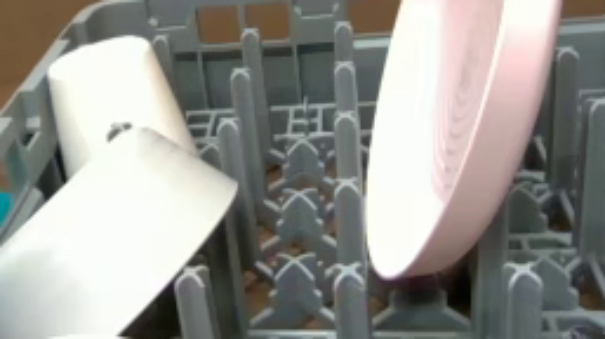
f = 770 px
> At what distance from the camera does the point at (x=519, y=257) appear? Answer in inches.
14.8 inches or so.
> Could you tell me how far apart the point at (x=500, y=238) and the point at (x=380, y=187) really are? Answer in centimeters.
roughly 8.5 centimeters
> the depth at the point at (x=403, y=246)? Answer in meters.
About 0.320 meters.
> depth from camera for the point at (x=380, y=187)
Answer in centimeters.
Looks like 38.1 centimeters.
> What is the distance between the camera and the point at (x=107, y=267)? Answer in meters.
About 0.255 meters from the camera.
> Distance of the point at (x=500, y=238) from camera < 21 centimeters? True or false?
false
